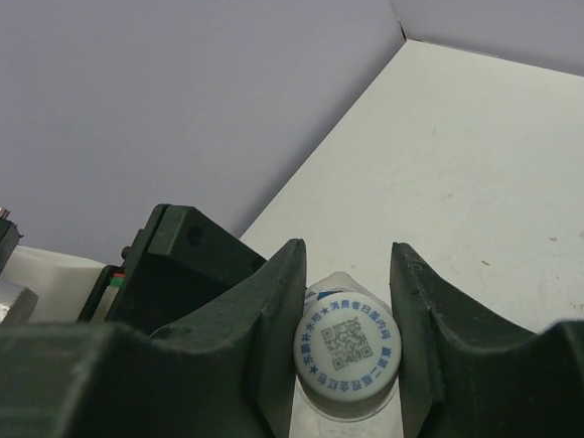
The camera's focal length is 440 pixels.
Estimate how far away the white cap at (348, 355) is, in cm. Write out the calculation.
Real size ≈ 2.6 cm
Edge pixels: (294, 355), (400, 355)
Apparent size = 400 − 294 = 106 px
Depth = focal length × real size / apparent size = 440 × 2.6 / 106 = 10.8 cm
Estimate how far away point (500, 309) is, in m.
0.547
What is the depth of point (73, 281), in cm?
14.9
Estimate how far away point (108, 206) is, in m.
0.605
